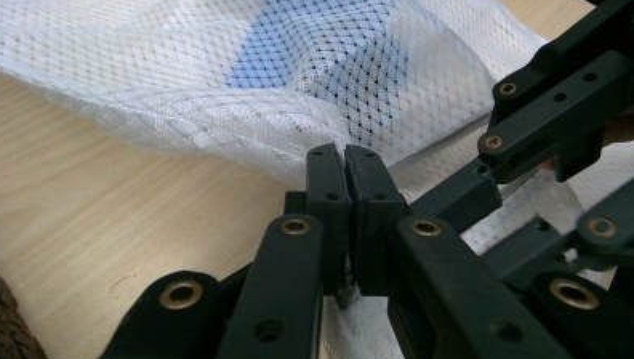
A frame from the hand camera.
Which sits in front relative to the camera, pixel <117, 284> or pixel <375, 270>? Return JSON.
=> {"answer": "pixel <375, 270>"}
Which sits in front relative to the camera, pixel <210, 290> or pixel <55, 334>? Return JSON.
=> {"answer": "pixel <210, 290>"}
Which sits in front relative to the camera, pixel <362, 215> or pixel <10, 330>? Return JSON.
=> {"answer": "pixel <362, 215>"}
How far is pixel <117, 284> located from pixel <55, 334> in mm? Return JSON.
=> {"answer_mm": 28}
